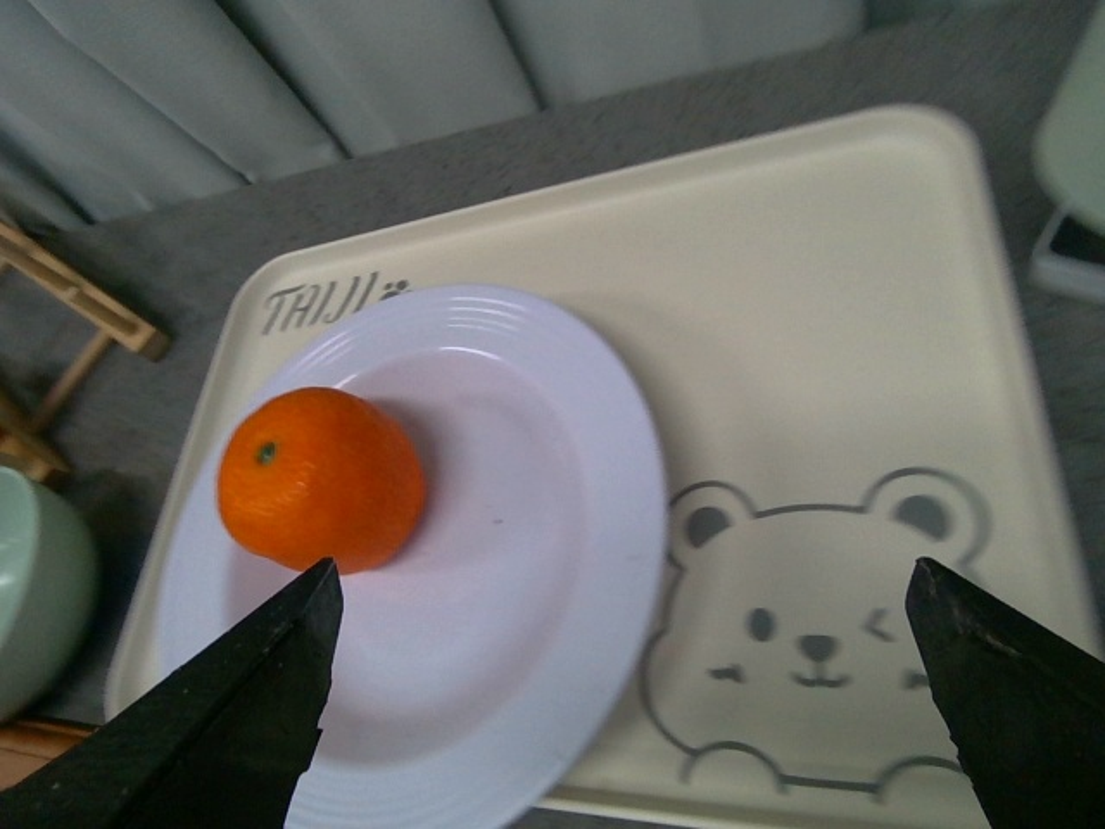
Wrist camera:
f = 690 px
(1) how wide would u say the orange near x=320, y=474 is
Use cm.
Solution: 7.7 cm.
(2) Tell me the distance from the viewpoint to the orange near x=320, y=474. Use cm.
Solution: 24.3 cm.
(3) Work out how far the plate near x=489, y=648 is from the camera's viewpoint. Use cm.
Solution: 25.6 cm.
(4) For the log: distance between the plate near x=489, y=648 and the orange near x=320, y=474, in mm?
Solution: 89 mm.
